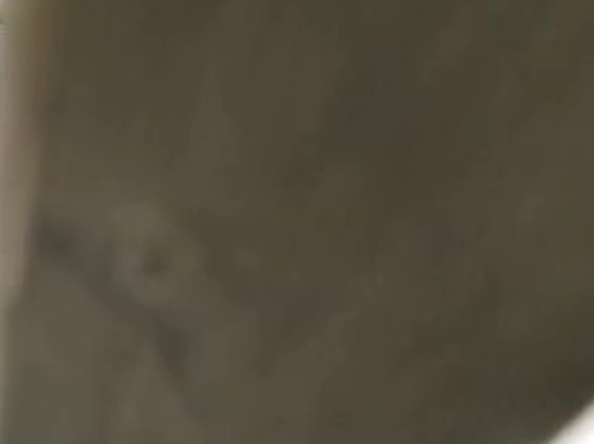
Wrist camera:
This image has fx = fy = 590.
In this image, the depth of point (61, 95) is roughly 4.1 centimeters.
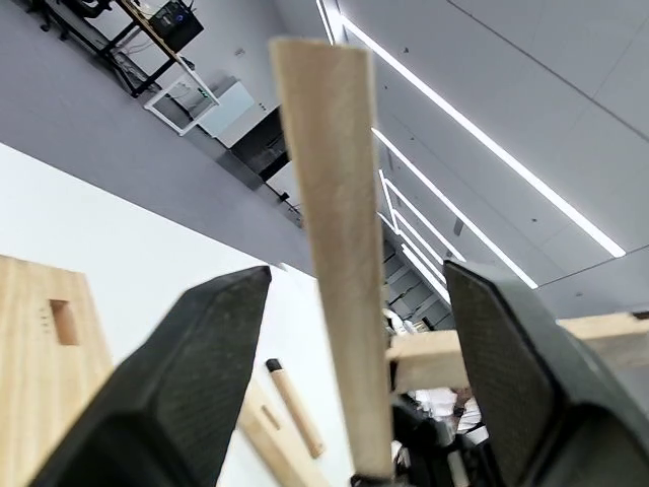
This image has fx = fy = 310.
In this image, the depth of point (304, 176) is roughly 8.6 centimeters.
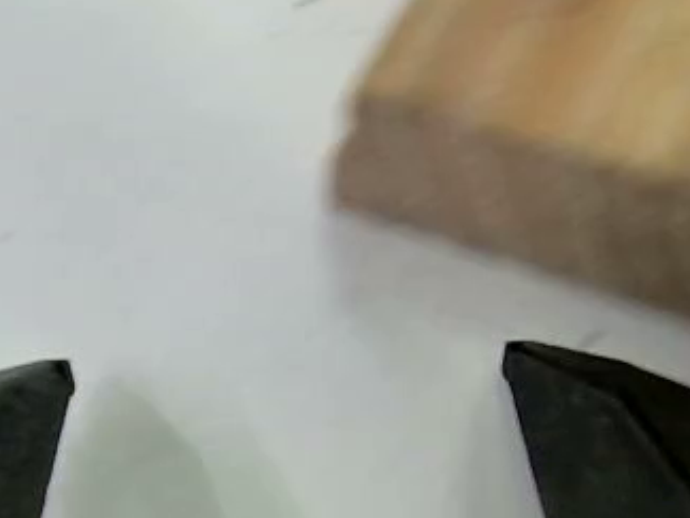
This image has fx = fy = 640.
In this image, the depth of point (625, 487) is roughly 7.1 centimeters.
